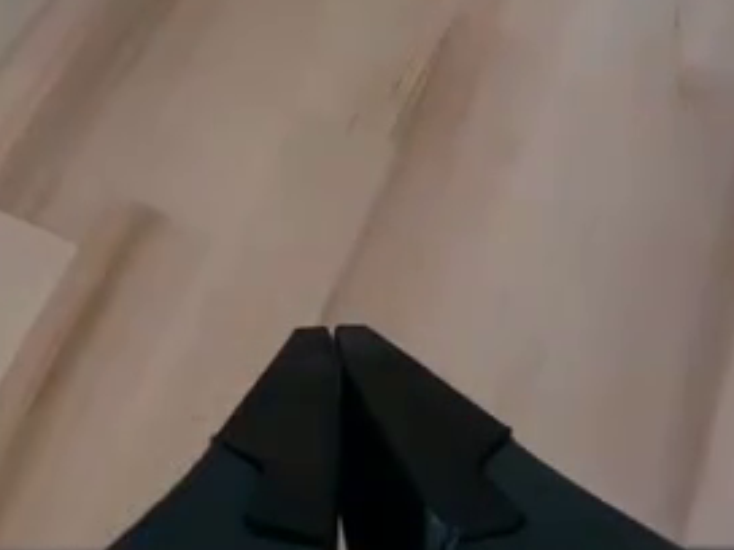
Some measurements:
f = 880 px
Looking at this photo, is point (x=371, y=200) or point (x=454, y=459) farther from where the picture was taken?
Answer:
point (x=371, y=200)
Looking at this photo, is point (x=570, y=362) or point (x=559, y=6) farther from where the picture was taken?
Answer:
point (x=559, y=6)
Looking at this photo, is point (x=74, y=456) or point (x=236, y=74) farther from where the picture was taken?
Answer:
point (x=236, y=74)
I'd like the distance from the camera to point (x=271, y=297). Give it in m.
Answer:
around 0.323 meters
Tell me the distance between point (x=371, y=200) and point (x=271, y=297). Give it in m.
Answer:
around 0.056 meters
